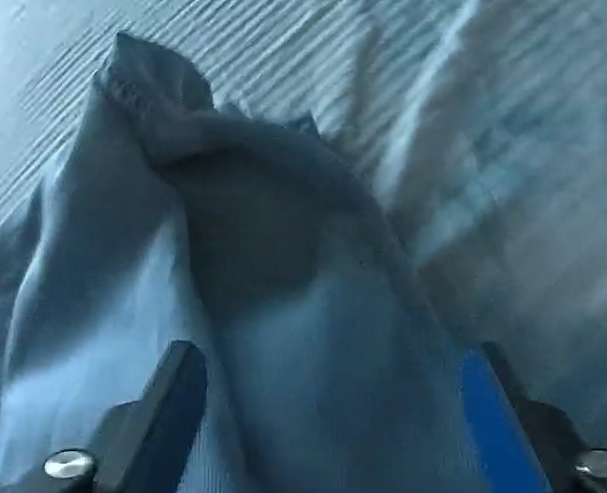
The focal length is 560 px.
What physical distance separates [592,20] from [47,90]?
321mm

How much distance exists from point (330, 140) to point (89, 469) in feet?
0.552

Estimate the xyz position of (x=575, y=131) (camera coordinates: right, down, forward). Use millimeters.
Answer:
(94, -39, 176)

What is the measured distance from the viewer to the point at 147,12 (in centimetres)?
31.4

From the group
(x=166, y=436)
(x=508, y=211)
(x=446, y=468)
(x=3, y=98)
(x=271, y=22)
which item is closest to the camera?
(x=166, y=436)

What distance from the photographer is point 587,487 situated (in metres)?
0.070

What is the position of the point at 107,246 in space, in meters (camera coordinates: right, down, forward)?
(-0.064, 0.001, 0.175)

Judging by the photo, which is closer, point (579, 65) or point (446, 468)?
point (446, 468)

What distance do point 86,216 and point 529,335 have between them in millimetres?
147

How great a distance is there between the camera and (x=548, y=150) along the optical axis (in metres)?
0.179

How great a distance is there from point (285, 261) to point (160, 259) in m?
0.038

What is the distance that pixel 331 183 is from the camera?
0.169 m

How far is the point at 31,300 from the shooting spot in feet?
0.594

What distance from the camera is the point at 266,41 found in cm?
25.9

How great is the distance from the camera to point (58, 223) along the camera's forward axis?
175 mm

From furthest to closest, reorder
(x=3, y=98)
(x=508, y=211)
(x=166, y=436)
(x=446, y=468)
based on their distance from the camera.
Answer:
1. (x=3, y=98)
2. (x=508, y=211)
3. (x=446, y=468)
4. (x=166, y=436)

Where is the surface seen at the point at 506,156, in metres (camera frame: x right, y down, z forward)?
(0.070, -0.031, 0.185)

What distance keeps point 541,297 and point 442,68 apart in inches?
3.87

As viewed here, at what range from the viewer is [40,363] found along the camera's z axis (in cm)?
17.8

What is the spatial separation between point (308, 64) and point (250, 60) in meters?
0.035

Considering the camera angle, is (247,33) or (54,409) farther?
(247,33)

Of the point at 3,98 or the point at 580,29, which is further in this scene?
the point at 3,98

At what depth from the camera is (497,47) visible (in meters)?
0.199
